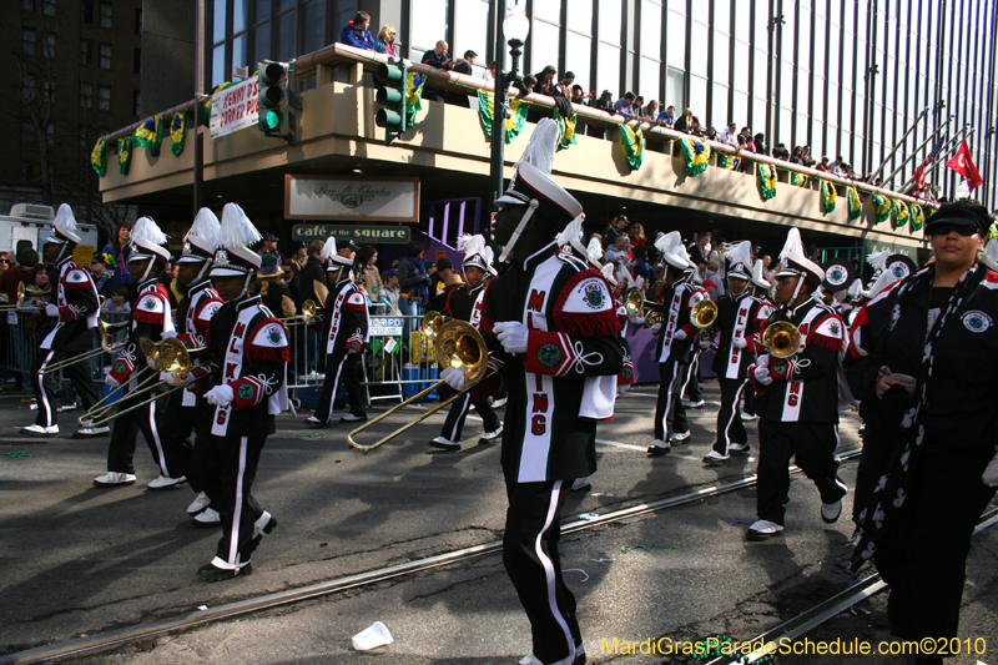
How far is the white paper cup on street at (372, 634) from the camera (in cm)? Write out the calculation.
Edge pixels: (351, 643), (390, 632)
Real size ≈ 18.6 cm
Apparent size = √((390 − 351)² + (643 − 632)²) = 41 px
Focal length ≈ 800 px
Depth = focal length × real size ÷ apparent size = 800 × 18.6 ÷ 41 = 362.9 cm
